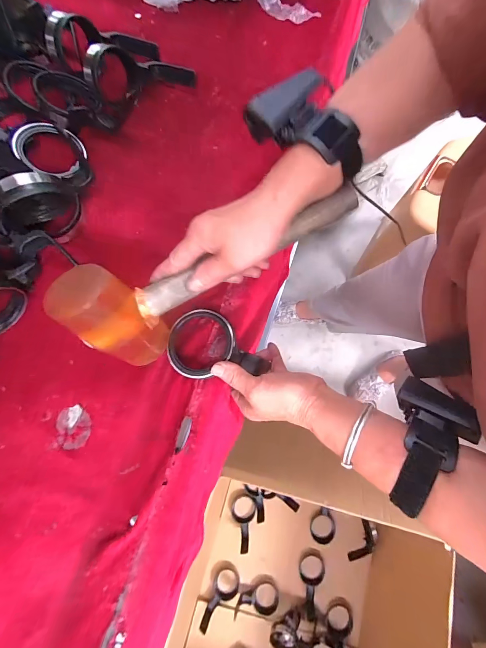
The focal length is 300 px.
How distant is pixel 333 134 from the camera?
197 mm

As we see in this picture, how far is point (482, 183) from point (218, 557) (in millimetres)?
1116

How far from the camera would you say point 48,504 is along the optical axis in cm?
34.2

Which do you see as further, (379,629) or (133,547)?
(379,629)

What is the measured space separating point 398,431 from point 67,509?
318 mm

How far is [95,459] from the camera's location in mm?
344

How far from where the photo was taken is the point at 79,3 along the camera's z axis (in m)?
0.481

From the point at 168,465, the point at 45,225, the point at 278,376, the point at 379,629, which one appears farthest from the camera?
the point at 379,629

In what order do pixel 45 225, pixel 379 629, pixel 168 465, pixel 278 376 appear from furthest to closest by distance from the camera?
pixel 379 629 > pixel 45 225 > pixel 168 465 > pixel 278 376

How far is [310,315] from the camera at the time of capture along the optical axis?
98.9 cm

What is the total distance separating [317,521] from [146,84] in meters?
1.131

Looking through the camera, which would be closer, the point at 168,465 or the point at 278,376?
the point at 278,376

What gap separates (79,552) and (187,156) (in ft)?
1.451

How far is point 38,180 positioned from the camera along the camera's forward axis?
33.3 centimetres

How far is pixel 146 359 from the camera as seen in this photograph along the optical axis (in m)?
0.324

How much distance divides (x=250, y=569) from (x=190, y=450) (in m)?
0.830

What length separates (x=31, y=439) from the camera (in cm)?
35.3

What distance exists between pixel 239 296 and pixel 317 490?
468 millimetres

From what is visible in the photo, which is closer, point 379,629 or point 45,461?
point 45,461

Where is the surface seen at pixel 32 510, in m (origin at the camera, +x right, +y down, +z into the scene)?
(-0.192, 0.169, 0.343)

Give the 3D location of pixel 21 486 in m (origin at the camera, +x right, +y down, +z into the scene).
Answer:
(-0.207, 0.149, 0.347)

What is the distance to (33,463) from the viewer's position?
0.348 metres

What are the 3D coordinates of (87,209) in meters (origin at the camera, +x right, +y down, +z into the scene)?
(-0.185, -0.148, 0.376)
